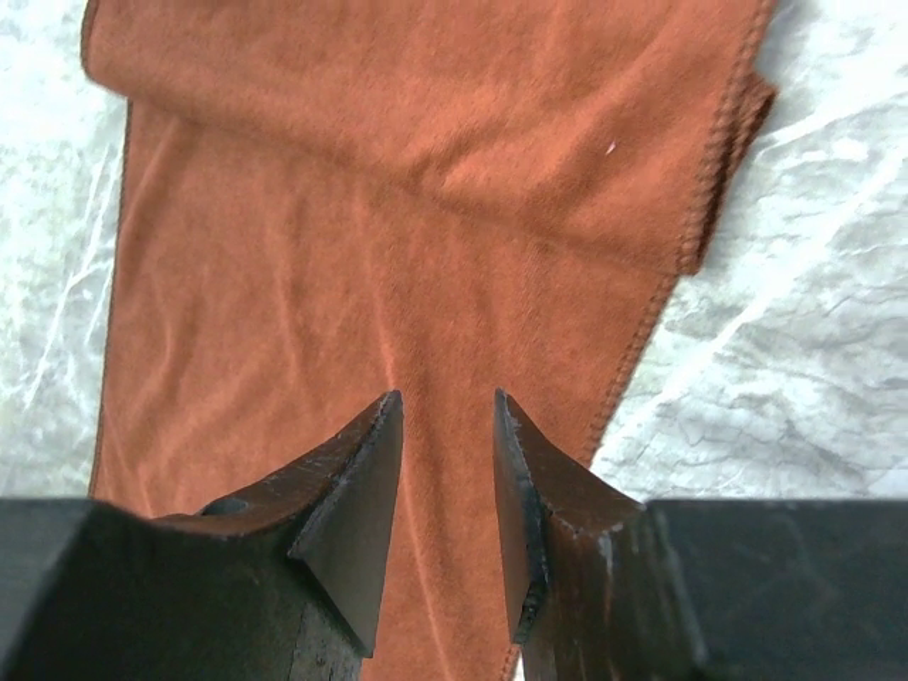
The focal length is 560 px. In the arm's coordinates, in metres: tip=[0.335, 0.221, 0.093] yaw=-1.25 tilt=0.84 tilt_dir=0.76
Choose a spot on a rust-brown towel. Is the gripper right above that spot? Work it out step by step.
Rust-brown towel: at (446, 202)
Going straight down, the gripper lands at: (537, 362)
Offset right in the picture ≈ -0.037 m
Offset up in the picture ≈ 0.062 m
Picture right, in the arm's axes = (cos(yaw), sin(yaw)) = (cos(-1.25), sin(-1.25)) = (0.315, -0.949)
Picture up, in the arm's axes = (-sin(yaw), cos(yaw)) = (0.949, 0.315)
Move = offset right × picture right + offset up × picture up = -0.037 × (0.315, -0.949) + 0.062 × (0.949, 0.315) = (0.047, 0.055) m
Target = tip + move = (0.335, 0.221) + (0.047, 0.055) = (0.382, 0.276) m
Distance to move = √(0.047² + 0.055²) = 0.072 m
Lined up (within 0.02 m)? 0.072 ≥ 0.02, so no
